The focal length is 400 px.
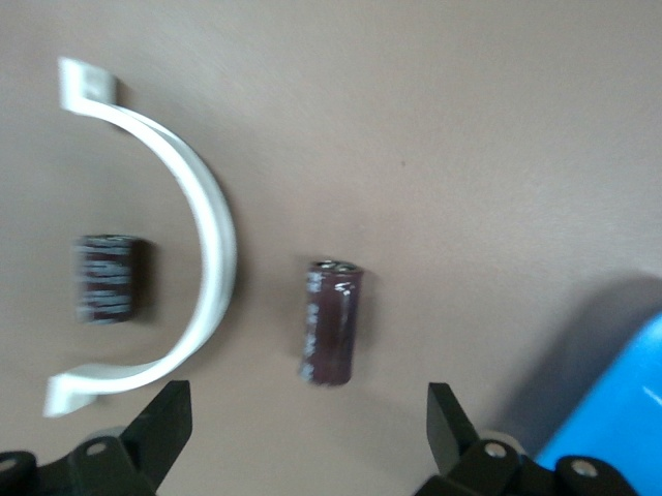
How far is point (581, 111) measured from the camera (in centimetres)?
19.9

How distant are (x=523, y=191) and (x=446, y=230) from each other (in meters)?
0.044

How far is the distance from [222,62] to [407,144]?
0.357 ft

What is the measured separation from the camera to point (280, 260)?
0.749ft

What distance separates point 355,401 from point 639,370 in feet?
0.468

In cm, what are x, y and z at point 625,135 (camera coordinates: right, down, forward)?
(14.6, -5.8, 19.9)

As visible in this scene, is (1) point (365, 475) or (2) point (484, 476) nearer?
(2) point (484, 476)

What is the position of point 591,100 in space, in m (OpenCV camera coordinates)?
(0.128, -0.076, 0.198)

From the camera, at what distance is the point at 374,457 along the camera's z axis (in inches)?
9.43

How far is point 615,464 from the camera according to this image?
0.222 m

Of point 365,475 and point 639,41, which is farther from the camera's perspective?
point 365,475

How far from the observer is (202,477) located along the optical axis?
255mm

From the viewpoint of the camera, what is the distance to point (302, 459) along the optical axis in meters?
0.245

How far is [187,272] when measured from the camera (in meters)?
0.236

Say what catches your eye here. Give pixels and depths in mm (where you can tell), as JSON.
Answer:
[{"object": "white curved clamp", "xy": [202, 238]}, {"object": "dark brown capacitor", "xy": [333, 321], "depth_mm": 202}]

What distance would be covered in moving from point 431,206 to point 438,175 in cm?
1.7

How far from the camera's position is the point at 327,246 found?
0.224 metres

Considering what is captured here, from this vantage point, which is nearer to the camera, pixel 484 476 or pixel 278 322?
pixel 484 476
